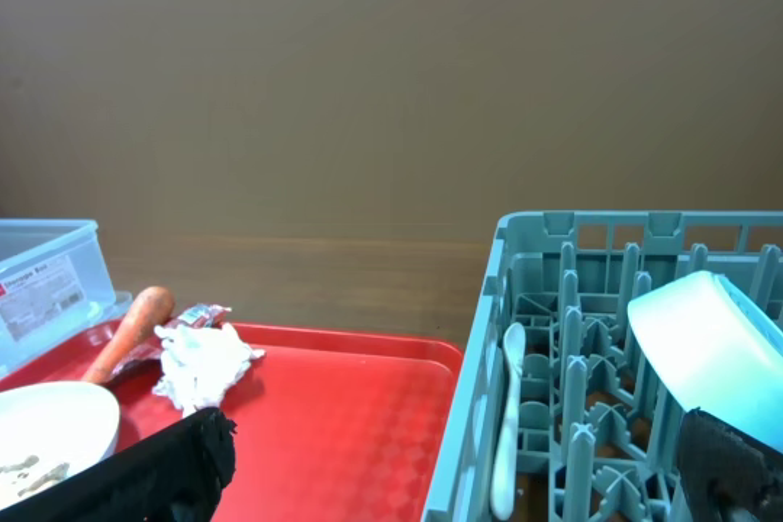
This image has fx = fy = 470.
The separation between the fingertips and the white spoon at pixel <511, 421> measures 9 inches.
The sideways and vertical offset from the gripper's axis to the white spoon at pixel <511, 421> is 1 inch right and 6 inches down.
